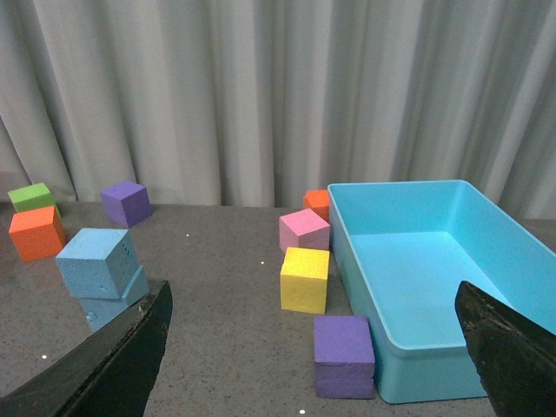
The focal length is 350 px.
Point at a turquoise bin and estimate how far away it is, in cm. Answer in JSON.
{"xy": [410, 239], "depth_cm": 59.9}
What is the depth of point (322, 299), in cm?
44.0
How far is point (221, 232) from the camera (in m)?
0.625
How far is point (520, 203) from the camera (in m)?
0.700
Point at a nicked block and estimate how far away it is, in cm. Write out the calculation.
Location: (344, 355)
Edges: (344, 316), (344, 397)
Apparent size = 397 − 316 = 81 px
Actual size ≈ 8.0 cm
Depth = focal length × actual size ÷ apparent size = 350 × 8.0 ÷ 81 = 34.6 cm
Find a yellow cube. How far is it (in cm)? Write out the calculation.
Location: (304, 274)
Edges: (301, 311), (306, 248)
Apparent size = √((306 − 301)² + (311 − 248)²) = 63 px
Actual size ≈ 8.2 cm
Depth = focal length × actual size ÷ apparent size = 350 × 8.2 ÷ 63 = 45.6 cm
